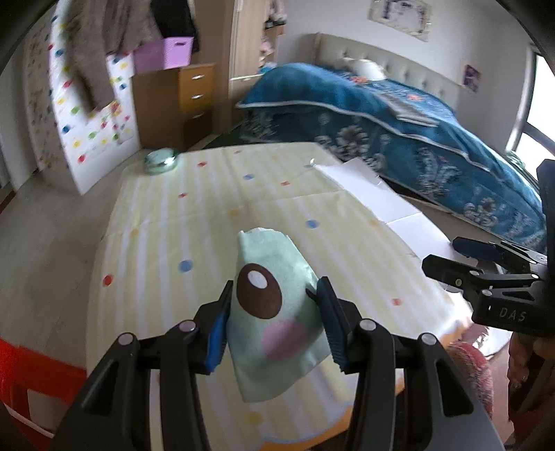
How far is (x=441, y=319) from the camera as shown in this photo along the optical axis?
7.11 inches

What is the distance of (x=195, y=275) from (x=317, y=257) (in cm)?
13.0

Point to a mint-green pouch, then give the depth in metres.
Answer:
[273,318], 0.091 metres

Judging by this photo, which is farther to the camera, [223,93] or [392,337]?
[223,93]

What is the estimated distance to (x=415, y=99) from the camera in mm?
1362

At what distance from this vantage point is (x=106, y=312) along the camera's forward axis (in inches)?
5.97

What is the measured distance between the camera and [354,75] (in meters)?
1.46

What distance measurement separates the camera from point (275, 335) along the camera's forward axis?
0.09 metres

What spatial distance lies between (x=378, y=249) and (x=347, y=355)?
0.700 feet

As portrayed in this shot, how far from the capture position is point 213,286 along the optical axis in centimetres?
19.2

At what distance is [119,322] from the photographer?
148 millimetres

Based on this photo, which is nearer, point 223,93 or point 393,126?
point 393,126

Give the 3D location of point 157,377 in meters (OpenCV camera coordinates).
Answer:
(-0.097, 0.116, 0.124)

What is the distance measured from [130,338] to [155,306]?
0.12m

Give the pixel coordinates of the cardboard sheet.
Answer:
(375,194)

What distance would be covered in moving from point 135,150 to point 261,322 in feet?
5.41

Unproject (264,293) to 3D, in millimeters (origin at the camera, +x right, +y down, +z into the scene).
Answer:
(-6, 27, 94)

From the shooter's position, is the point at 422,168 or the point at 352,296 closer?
the point at 352,296

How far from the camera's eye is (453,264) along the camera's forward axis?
4.18 inches
